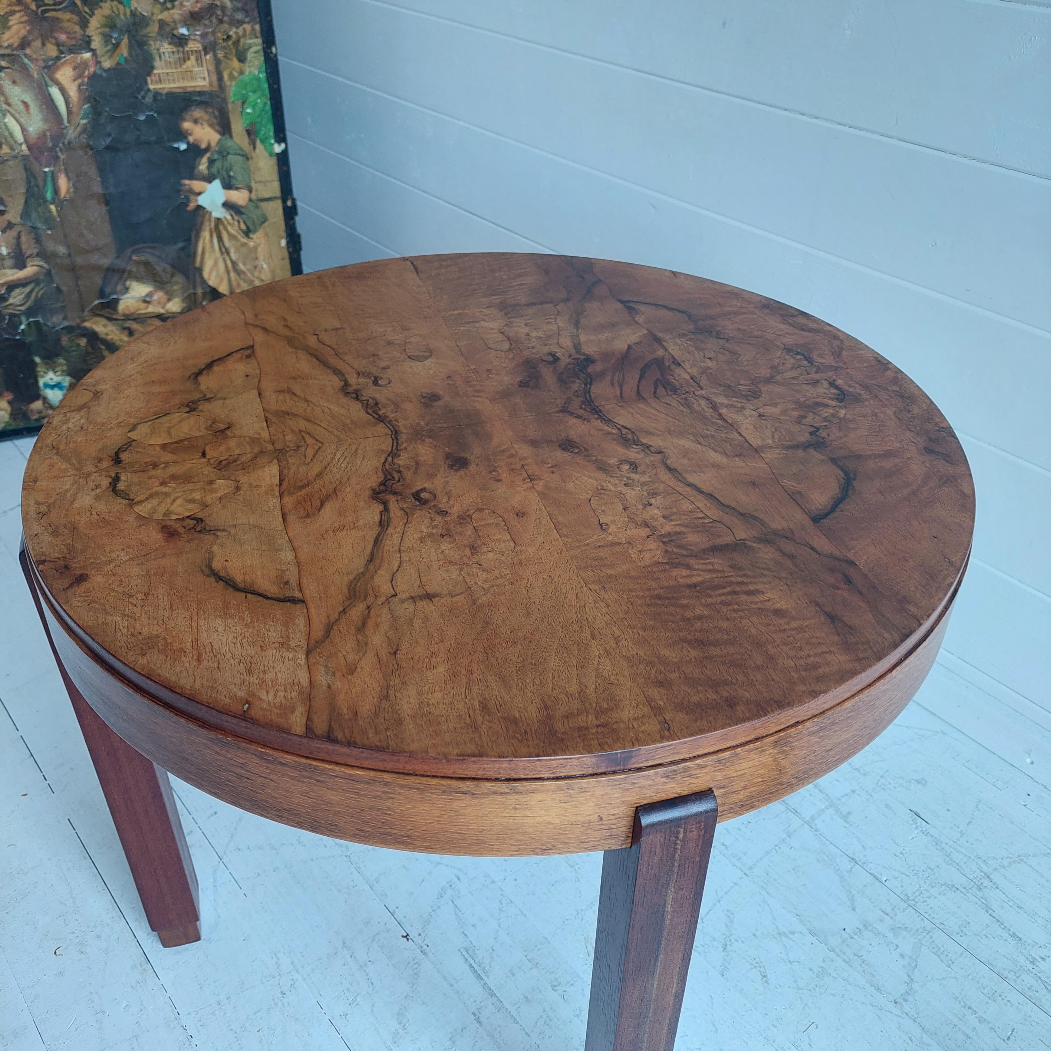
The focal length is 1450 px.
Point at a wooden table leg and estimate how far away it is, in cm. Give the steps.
Location: (139, 817)
Edges: (22, 552), (192, 940)
Size in pixels = √((192 - 22)² + (940 - 552)²) = 424 px
Real size ≈ 36.0 cm
Depth = focal length · real size / size in pixels = 1450 · 36.0 / 424 = 123.1 cm
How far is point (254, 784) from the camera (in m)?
1.009
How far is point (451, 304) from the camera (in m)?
1.300
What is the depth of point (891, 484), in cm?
112.0
